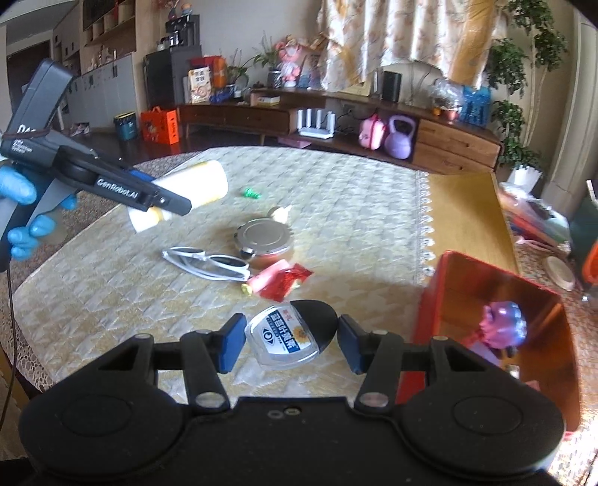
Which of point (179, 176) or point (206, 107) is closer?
point (179, 176)

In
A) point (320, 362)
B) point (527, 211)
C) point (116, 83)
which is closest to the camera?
point (320, 362)

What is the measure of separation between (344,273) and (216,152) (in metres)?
0.484

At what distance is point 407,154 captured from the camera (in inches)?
59.11

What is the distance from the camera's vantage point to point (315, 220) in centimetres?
41.7

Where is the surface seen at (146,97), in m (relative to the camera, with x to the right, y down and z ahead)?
(-1.569, -1.676, 2.316)

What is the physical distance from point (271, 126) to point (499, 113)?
5.107 ft

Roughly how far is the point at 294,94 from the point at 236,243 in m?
1.736

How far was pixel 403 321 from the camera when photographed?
0.275m

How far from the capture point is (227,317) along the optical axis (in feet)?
0.902

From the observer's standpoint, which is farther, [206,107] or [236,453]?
[206,107]

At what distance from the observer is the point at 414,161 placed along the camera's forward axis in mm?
1491

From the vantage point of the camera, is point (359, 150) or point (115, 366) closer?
point (115, 366)

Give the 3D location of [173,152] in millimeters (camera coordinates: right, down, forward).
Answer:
(-983, -845, 2031)

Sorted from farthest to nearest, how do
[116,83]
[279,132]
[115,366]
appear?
1. [116,83]
2. [279,132]
3. [115,366]

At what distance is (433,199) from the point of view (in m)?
0.490

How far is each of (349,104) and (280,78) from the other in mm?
541

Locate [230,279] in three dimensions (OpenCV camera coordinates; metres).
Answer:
(-0.073, 0.028, 0.313)

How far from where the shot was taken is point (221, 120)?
1.991 metres

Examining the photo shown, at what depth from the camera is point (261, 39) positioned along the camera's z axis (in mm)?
1723

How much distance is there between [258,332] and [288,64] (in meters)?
2.137

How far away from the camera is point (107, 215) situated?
425 mm

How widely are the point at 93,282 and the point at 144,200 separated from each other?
202mm
